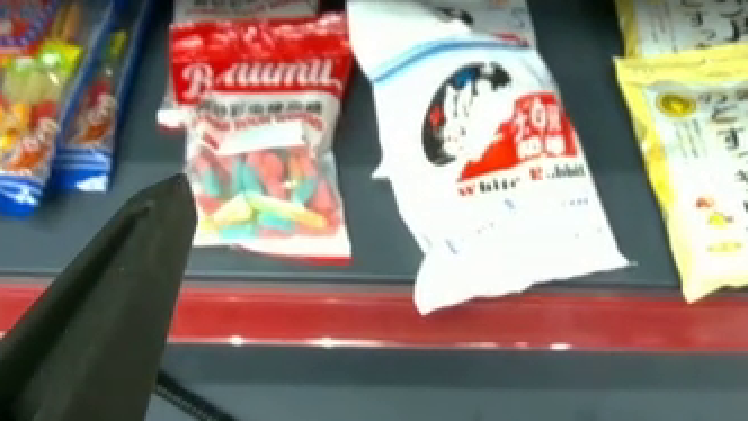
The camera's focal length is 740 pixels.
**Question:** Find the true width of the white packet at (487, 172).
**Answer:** 11 centimeters

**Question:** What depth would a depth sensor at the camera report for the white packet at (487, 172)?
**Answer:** 45 centimeters

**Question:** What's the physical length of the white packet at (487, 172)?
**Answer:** 18 centimeters

